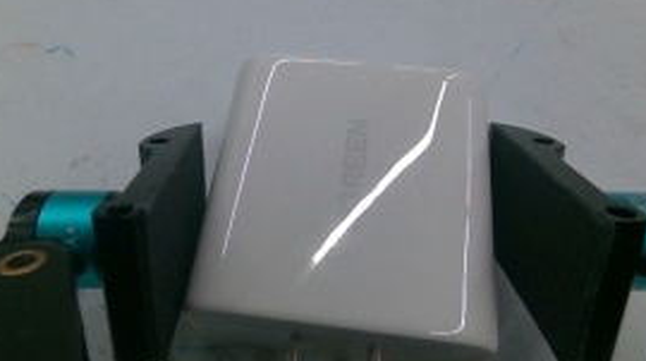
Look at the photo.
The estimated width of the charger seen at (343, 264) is 4.3 cm.
